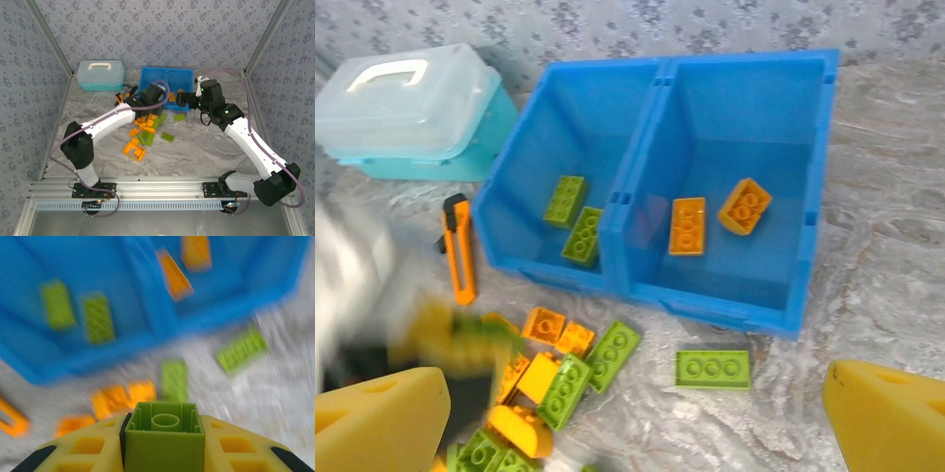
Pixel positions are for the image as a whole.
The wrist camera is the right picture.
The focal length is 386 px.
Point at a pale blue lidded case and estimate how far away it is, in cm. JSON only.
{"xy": [408, 108], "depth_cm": 46.3}
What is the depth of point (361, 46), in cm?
63.3
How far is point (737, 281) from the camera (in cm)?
37.2
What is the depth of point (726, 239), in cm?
39.6
